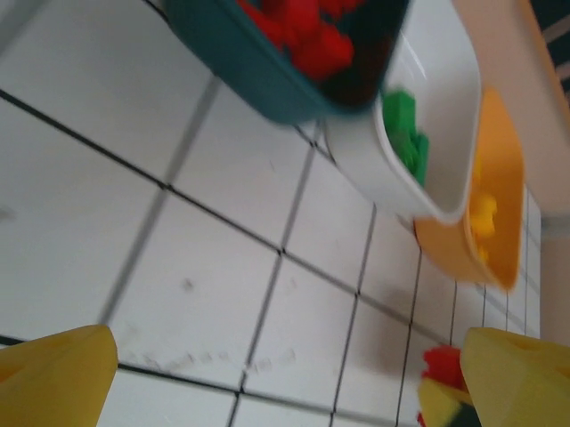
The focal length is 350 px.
Estimate depth: the point at column 33, row 65. Give it in cm. No need to be exact. Answer in a sentence.
That's 17cm.
Would the point at column 62, row 191 be farther from the viewpoint than the point at column 289, row 173? Write 1 for yes and 0 for no.
0
does the point at column 549, row 351 sit closer to the lens than the point at column 505, row 73 does
Write 1 for yes and 0 for no.
1
distance from camera to the point at column 521, row 215 (cm)? No need to be exact. Tell me briefly.
About 46cm from the camera.
At what distance from the camera does the point at column 36, row 199 appear (cm)? No need to be exact. Tell me briefly.
About 17cm.
How much distance lies between the point at column 33, row 65 and the point at column 505, row 73, point to point (cm)? No need to be exact. Tell me briefly.
Around 59cm.
